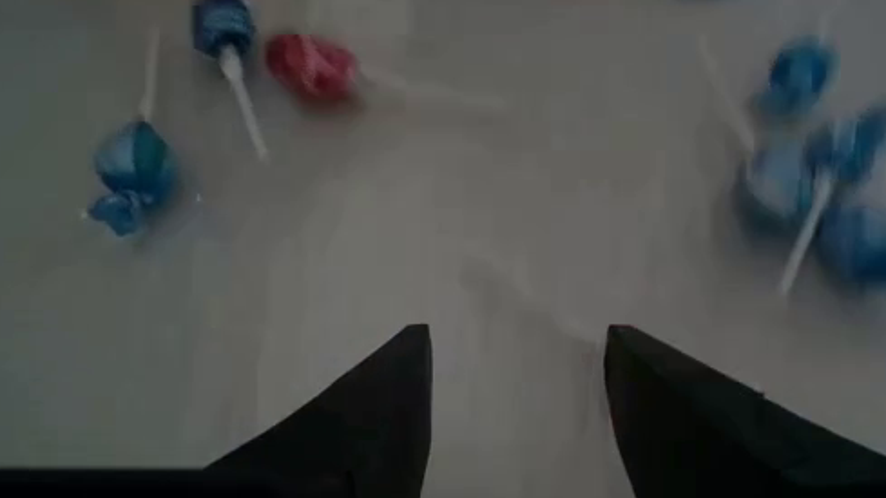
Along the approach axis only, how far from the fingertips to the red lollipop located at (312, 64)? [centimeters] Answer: 9.9cm
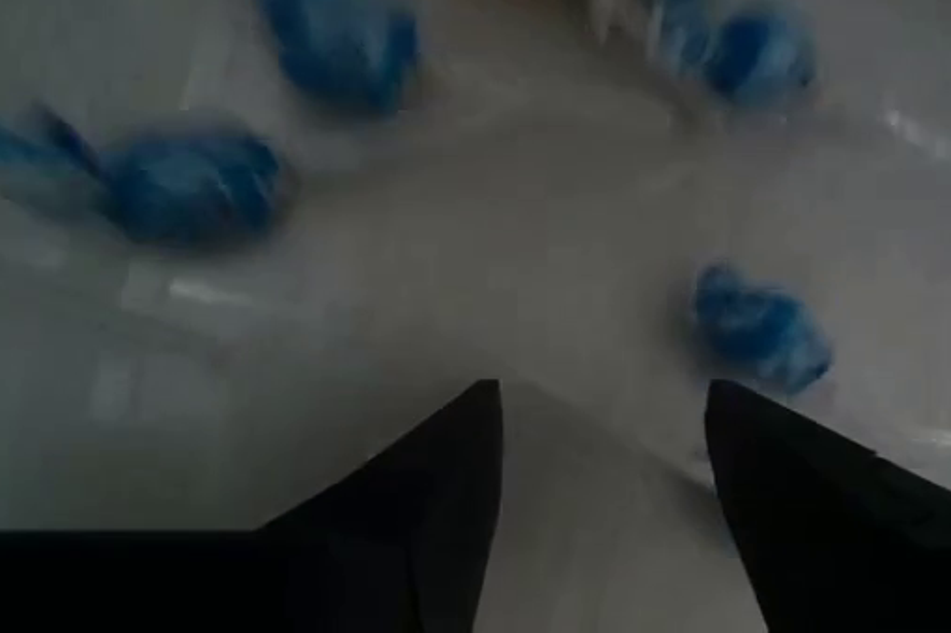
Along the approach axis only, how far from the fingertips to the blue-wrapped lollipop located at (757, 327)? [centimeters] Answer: 2.2cm
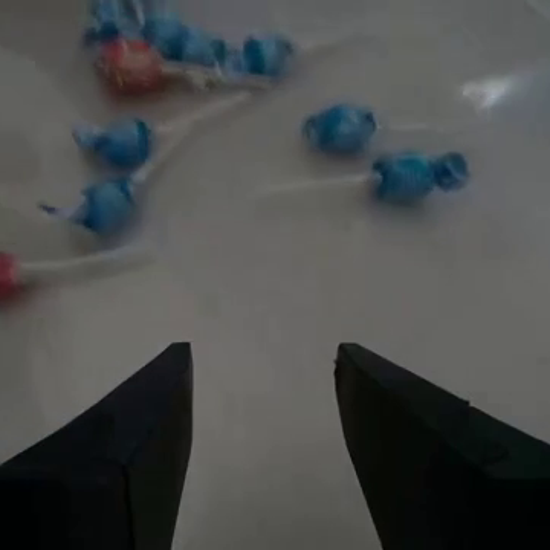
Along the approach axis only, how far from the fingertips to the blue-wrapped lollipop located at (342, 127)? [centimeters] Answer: 13.2cm
